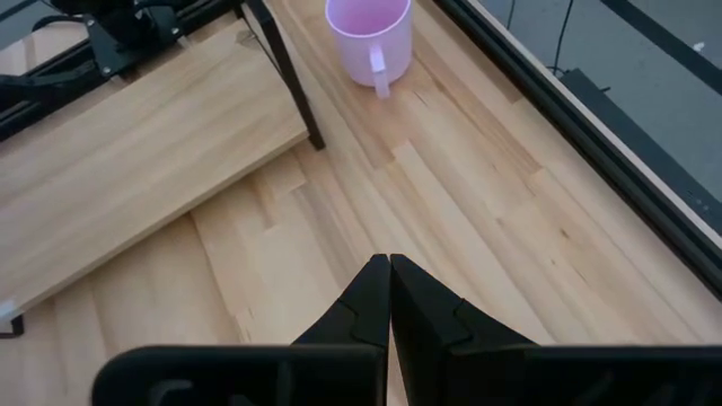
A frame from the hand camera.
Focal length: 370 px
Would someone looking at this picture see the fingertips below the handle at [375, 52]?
Yes

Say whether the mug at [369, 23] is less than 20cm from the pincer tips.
No

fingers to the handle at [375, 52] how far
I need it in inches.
12

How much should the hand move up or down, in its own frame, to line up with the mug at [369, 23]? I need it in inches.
up: 4

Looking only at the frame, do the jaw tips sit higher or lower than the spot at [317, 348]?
Higher

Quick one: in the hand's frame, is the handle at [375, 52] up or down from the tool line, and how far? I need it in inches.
up: 3

